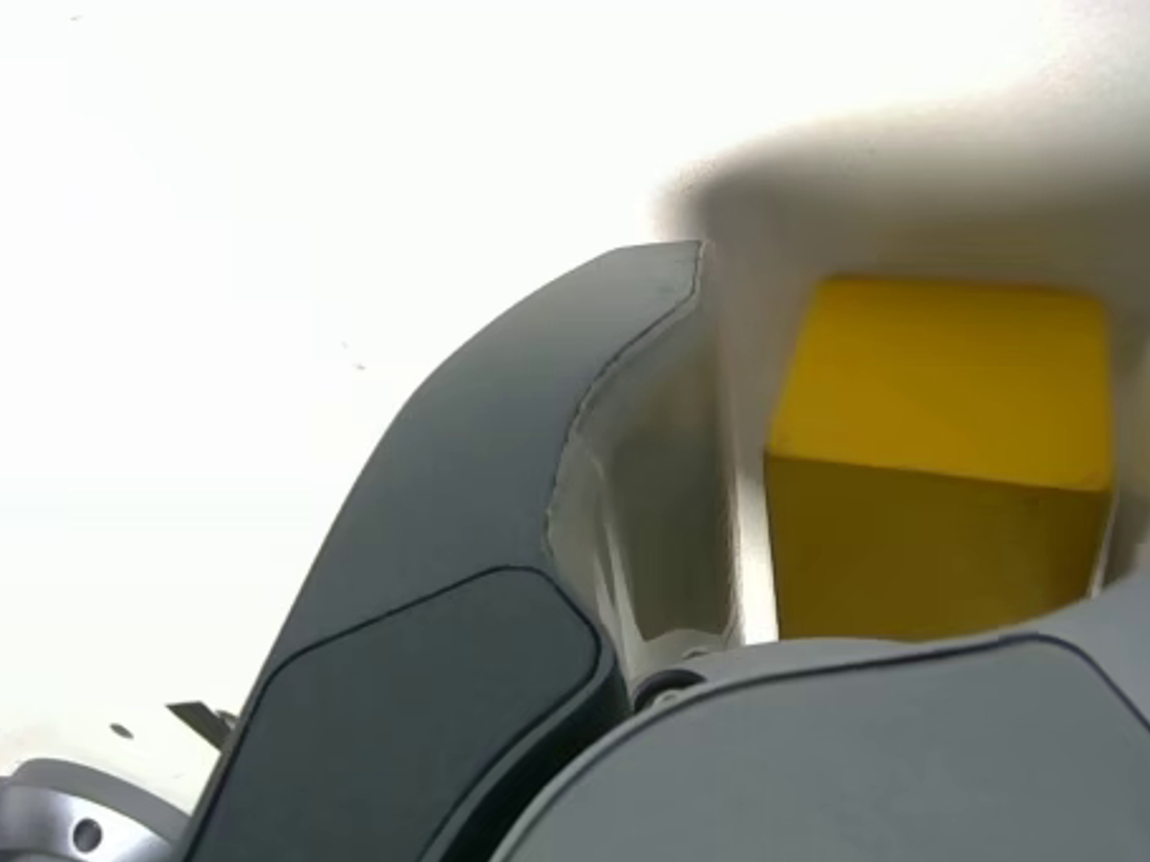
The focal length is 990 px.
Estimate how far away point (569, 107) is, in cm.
14.3
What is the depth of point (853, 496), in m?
0.117
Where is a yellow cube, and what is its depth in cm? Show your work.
Location: (944, 448)
Edge pixels: (767, 458), (1110, 458)
Span in the image = 1110 - 767 = 343 px
True span ≈ 3.9 cm
Distance from the camera = focal length · true span / span in the image = 990 · 3.9 / 343 = 11.3 cm
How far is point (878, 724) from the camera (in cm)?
5.7
